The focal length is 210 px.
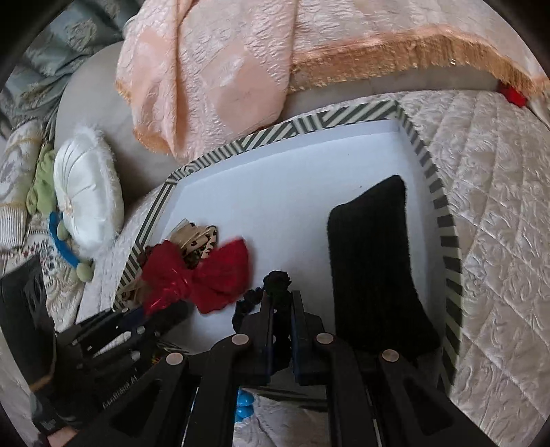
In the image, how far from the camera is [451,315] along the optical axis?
0.234ft

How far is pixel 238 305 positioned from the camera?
0.138 metres

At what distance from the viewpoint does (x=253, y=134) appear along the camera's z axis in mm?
217

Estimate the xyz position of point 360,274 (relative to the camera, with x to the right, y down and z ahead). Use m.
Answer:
(0.044, 0.016, 0.106)

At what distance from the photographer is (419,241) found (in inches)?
4.55

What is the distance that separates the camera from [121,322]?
13.6 cm

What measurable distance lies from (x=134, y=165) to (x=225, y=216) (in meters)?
0.439

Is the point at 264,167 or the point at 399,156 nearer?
the point at 399,156

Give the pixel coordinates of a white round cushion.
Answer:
(86,203)

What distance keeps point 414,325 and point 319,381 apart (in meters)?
0.056

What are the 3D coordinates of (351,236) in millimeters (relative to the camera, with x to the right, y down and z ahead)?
(42, -4, 116)

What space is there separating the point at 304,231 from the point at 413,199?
3.48 inches

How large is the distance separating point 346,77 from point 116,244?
23.02 inches

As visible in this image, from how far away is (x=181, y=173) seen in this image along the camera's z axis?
11.63 inches

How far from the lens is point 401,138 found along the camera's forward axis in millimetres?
153

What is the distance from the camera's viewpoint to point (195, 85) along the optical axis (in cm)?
25.0

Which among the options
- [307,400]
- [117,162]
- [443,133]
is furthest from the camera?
[117,162]

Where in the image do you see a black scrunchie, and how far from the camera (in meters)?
[275, 285], 0.117 meters

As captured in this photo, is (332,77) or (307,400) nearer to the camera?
(307,400)
